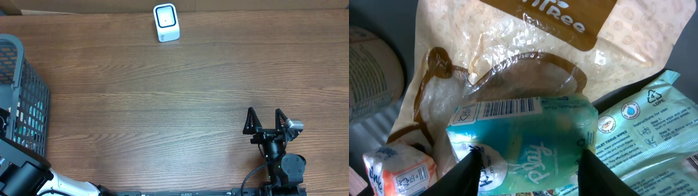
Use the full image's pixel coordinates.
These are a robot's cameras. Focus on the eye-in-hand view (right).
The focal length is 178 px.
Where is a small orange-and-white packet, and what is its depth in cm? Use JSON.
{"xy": [399, 169], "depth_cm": 11.0}
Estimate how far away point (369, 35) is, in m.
0.122
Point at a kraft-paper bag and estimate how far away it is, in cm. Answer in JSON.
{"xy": [610, 32], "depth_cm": 9.6}
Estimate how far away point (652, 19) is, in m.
0.099
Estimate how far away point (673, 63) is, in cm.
12.8
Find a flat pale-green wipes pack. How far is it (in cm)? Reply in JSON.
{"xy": [646, 137], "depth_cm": 11.6}
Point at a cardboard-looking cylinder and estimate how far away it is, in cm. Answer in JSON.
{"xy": [370, 71], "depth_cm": 10.9}
